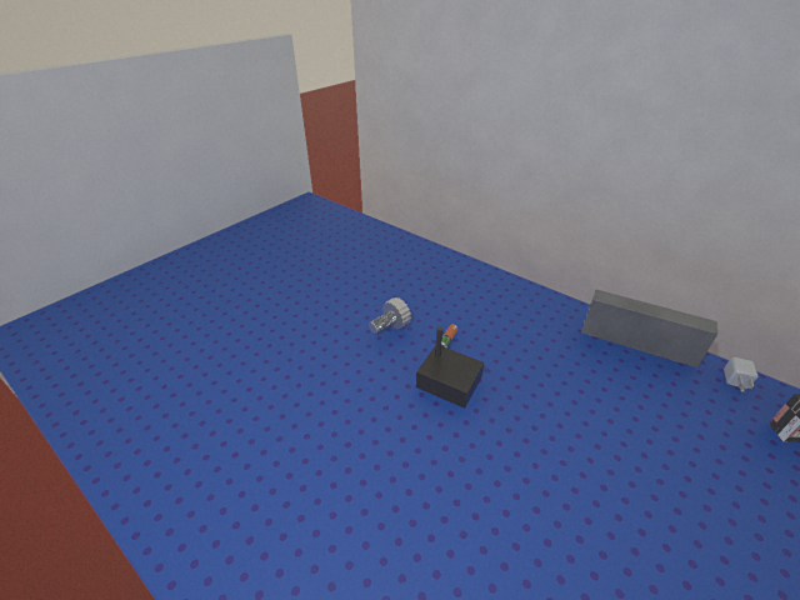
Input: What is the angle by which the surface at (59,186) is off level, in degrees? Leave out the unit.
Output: 90
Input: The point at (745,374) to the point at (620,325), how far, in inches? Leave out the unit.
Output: 6.4
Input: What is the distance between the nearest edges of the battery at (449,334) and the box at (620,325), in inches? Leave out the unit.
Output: 7.7
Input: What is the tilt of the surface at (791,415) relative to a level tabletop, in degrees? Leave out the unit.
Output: 90
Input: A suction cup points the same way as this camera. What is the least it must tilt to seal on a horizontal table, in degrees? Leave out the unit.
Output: 52
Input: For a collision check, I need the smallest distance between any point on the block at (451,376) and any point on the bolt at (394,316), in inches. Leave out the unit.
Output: 2.8
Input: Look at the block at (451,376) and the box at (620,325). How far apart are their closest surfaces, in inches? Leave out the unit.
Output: 7.7
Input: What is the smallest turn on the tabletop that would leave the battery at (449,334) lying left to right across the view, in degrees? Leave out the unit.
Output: 62
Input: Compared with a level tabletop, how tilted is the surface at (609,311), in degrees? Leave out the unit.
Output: 89
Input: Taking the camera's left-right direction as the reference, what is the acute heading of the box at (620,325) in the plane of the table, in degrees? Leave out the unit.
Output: 27
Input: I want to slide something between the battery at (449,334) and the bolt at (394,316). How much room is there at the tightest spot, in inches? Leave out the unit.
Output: 2.2
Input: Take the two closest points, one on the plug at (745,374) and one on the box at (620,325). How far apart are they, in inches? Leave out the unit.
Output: 1.3
